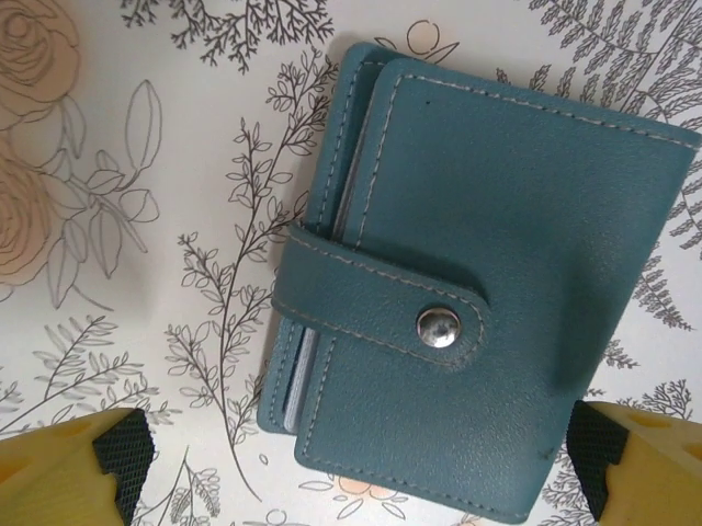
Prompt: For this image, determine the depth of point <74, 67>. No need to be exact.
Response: 10 cm.

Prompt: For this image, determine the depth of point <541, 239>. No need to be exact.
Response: 9 cm.

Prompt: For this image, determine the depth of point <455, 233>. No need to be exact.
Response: 9 cm.

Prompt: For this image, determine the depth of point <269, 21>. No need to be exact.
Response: 9 cm.

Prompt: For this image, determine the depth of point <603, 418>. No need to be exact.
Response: 8 cm.

